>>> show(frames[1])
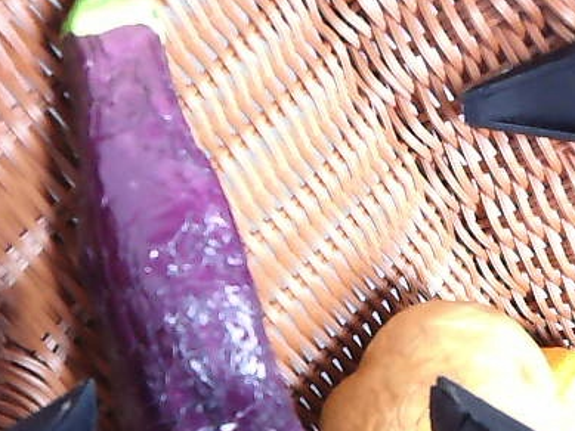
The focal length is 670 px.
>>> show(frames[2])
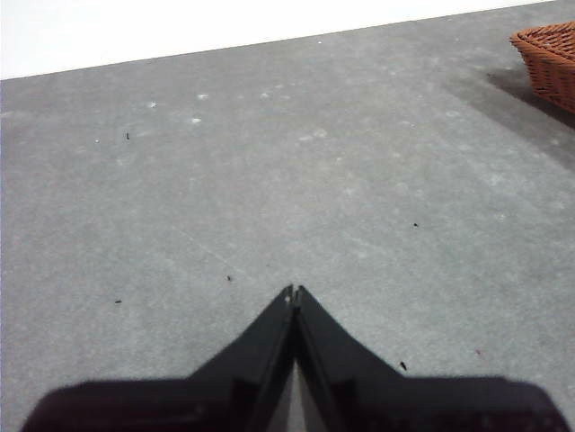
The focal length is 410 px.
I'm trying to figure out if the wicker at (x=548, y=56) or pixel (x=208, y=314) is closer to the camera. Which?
Pixel (x=208, y=314) is closest.
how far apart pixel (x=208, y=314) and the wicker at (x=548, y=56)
My estimate is 415 millimeters.
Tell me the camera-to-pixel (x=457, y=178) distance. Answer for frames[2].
Approximately 360 millimeters.
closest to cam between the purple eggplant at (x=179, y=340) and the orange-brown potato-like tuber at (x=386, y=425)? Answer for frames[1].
The closer one is the purple eggplant.
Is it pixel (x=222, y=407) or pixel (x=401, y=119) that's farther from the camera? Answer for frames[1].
Farther: pixel (x=401, y=119)
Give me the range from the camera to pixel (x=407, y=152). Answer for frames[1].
Around 210 millimeters.
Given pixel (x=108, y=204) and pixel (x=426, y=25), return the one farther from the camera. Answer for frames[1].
That would be pixel (x=426, y=25).
